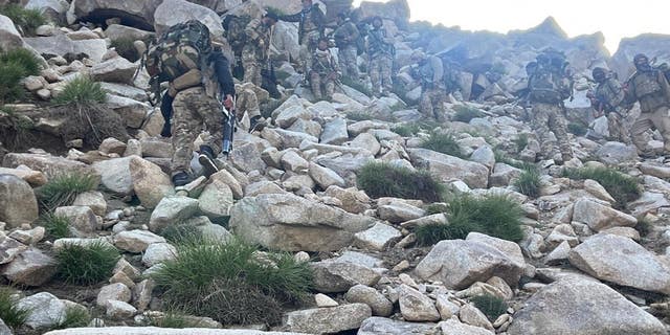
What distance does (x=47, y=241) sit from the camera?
5.11 m

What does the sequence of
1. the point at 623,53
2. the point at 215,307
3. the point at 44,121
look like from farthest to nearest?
the point at 623,53
the point at 44,121
the point at 215,307

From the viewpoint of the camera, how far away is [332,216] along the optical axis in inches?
238

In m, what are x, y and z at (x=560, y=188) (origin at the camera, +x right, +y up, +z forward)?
(3.84, -0.37, 9.54)

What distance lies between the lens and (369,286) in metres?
4.84

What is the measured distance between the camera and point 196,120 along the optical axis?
8305mm

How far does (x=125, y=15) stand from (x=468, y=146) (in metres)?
10.7

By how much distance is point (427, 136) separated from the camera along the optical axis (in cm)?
1230

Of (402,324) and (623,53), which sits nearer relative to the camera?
(402,324)

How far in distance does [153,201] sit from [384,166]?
11.4 ft

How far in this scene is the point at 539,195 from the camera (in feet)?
30.9

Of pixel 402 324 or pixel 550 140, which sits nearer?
pixel 402 324

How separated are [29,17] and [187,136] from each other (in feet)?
22.2

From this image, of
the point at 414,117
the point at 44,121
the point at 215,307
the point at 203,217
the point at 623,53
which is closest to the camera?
the point at 215,307

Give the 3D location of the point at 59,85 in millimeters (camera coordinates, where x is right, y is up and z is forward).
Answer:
(-4447, 1325, 9023)

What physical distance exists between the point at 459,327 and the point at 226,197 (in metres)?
3.64

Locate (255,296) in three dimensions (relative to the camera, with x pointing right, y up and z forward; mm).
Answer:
(-617, -1009, 4367)

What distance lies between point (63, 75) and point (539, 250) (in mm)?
8550

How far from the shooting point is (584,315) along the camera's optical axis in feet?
13.3

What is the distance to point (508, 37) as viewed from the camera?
46219 mm

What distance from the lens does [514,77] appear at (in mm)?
31797

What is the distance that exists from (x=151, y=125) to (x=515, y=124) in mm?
12920

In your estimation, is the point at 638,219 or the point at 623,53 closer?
the point at 638,219
